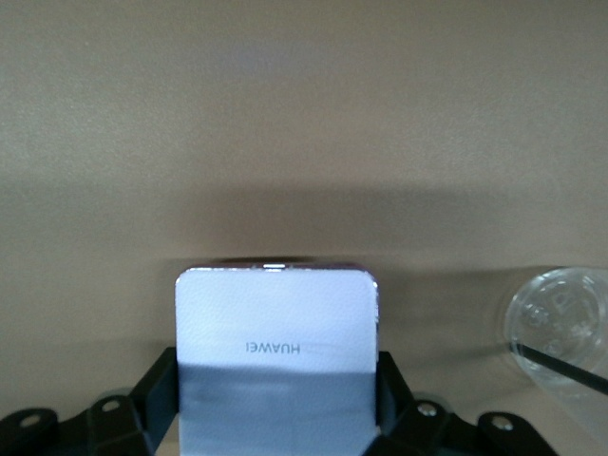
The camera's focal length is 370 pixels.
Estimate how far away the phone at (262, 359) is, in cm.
13.8
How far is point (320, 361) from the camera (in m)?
0.134
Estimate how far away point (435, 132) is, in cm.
17.0
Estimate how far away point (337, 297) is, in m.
0.133
